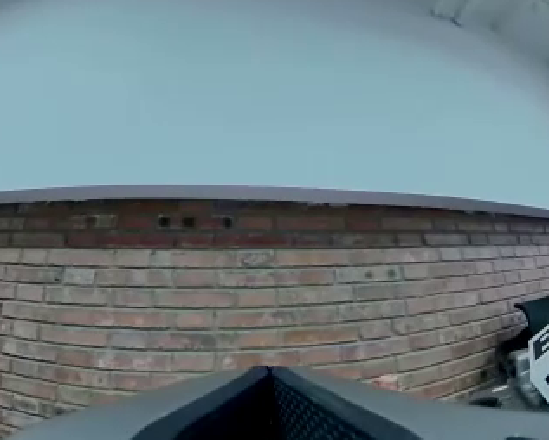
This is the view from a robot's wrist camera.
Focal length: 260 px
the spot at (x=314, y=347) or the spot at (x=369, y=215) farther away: the spot at (x=369, y=215)
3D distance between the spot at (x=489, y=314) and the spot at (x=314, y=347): 0.78 metres
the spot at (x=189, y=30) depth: 0.94 metres
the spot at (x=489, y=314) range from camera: 0.85 metres
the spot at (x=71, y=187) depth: 0.66 metres
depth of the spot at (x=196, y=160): 0.73 metres
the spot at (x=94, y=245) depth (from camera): 0.75 metres
